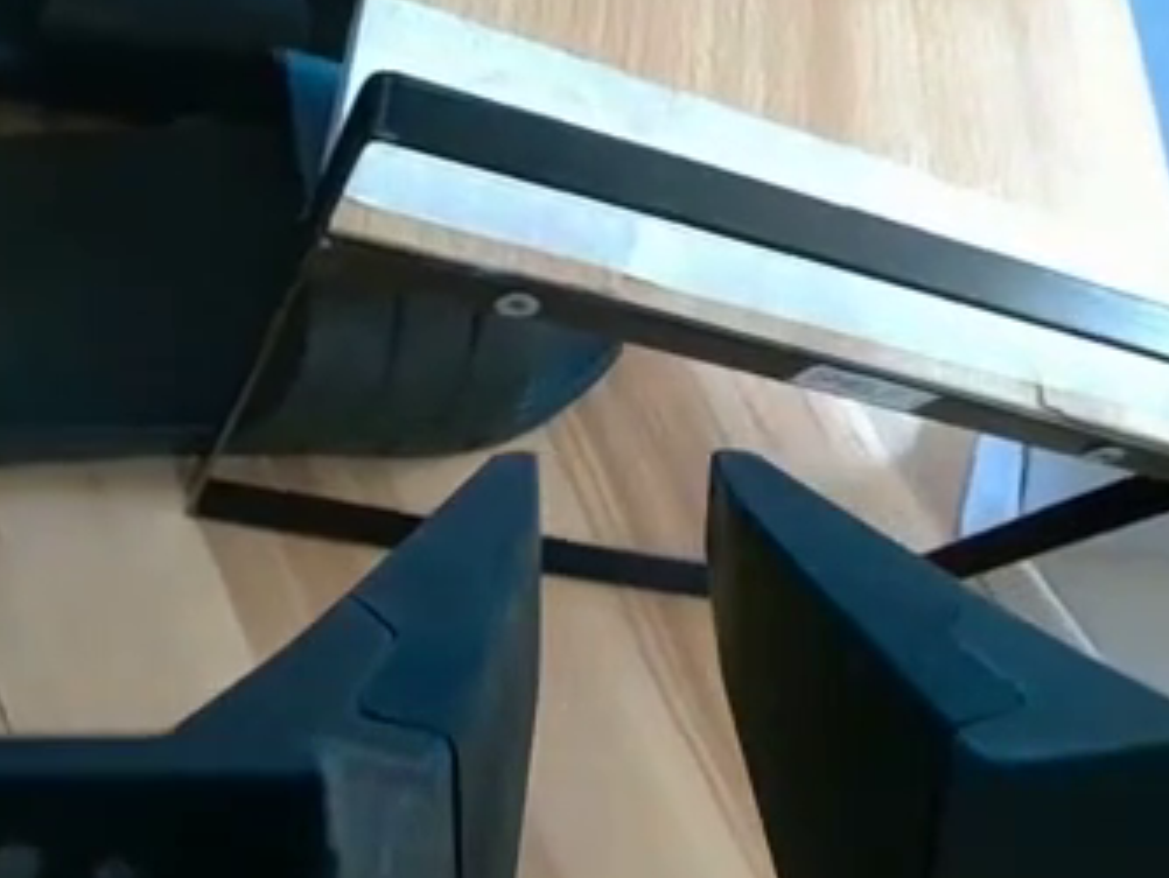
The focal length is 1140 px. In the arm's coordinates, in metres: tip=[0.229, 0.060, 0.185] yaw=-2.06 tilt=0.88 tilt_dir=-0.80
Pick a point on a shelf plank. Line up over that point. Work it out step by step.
Shelf plank: at (792, 61)
Going straight down, the gripper lands at: (287, 731)
Gap right in the picture ~ 0.079 m
Gap up in the picture ~ 0.133 m
Picture right, in the arm's axes = (cos(yaw), sin(yaw)) = (cos(-2.06), sin(-2.06)) = (-0.470, -0.883)
Picture up, in the arm's axes = (-sin(yaw), cos(yaw)) = (0.883, -0.470)
Move = gap right * picture right + gap up * picture up = 0.079 * (-0.470, -0.883) + 0.133 * (0.883, -0.470) = (0.080, -0.132) m
New position = tip + move = (0.229, 0.060) + (0.080, -0.132) = (0.309, -0.072) m
Length of the move = sqrt(0.080**2 + (-0.132)**2) = 0.154 m
Lined up before moving (within 0.02 m)? 0.154 >= 0.02, so no
